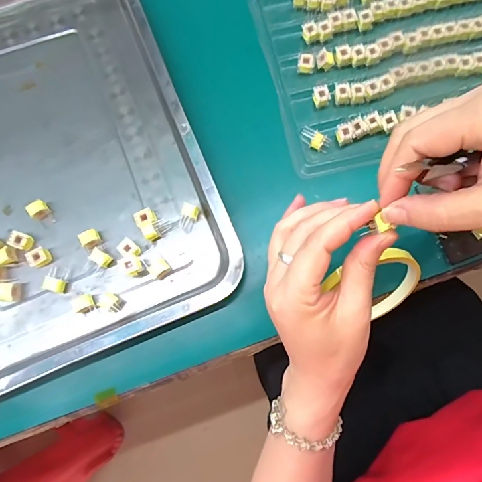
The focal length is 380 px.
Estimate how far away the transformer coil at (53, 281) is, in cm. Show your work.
Edge pixels: (55, 265), (56, 293)
Physical size ≈ 2.5 cm
Size in pixels = √((56 − 55)² + (293 − 265)²) = 28 px
Depth = focal length × physical size / size in pixels = 380 × 2.5 / 28 = 33.9 cm
